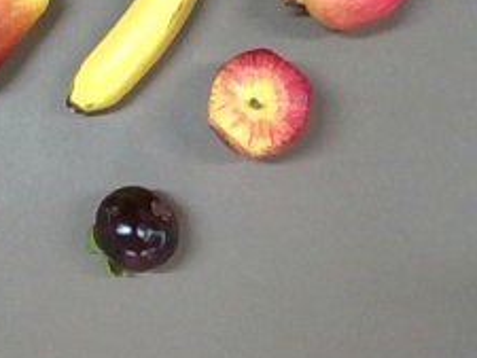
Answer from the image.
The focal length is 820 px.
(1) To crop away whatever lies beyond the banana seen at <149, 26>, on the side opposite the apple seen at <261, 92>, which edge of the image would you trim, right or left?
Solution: left
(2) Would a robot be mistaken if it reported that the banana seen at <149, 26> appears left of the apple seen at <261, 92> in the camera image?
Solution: no
